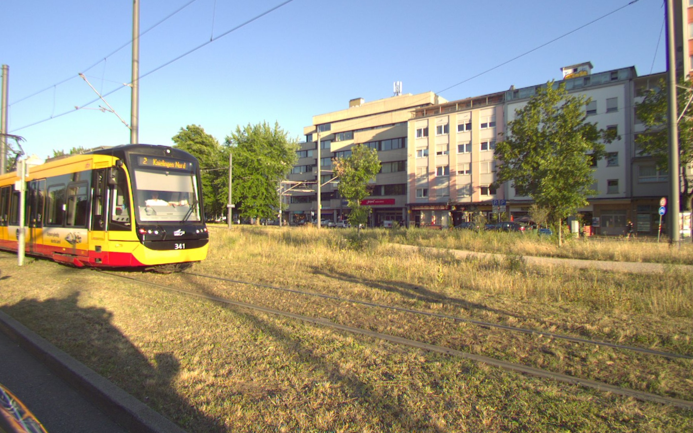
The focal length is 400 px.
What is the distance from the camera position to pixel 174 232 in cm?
1040

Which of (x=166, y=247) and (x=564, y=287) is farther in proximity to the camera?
(x=166, y=247)

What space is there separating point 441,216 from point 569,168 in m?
42.3

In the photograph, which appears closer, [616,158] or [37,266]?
[37,266]

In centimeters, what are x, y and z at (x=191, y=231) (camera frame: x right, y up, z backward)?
(-433, -40, -1103)

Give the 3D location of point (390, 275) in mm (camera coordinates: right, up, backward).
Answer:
(1157, -1507, -10671)

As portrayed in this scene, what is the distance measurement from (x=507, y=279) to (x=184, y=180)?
909cm

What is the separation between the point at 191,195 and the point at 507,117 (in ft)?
162

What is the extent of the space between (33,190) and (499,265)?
15.6 meters

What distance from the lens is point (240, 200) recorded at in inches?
2689

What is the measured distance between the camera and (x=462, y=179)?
56194 millimetres

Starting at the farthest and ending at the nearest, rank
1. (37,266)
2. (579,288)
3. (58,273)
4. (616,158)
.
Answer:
1. (616,158)
2. (37,266)
3. (58,273)
4. (579,288)

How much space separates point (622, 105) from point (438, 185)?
902 inches

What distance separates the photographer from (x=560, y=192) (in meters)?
17.3

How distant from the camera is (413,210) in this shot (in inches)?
2393

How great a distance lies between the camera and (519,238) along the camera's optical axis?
69.6 feet

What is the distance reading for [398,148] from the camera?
6978cm

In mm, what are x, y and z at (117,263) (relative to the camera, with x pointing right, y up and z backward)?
(-5719, -1137, -9821)

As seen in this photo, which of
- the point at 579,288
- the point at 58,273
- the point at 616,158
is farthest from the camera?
the point at 616,158

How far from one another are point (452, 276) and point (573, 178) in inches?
391

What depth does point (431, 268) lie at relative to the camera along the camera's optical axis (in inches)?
424

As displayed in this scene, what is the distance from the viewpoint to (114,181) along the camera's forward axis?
11.3 meters
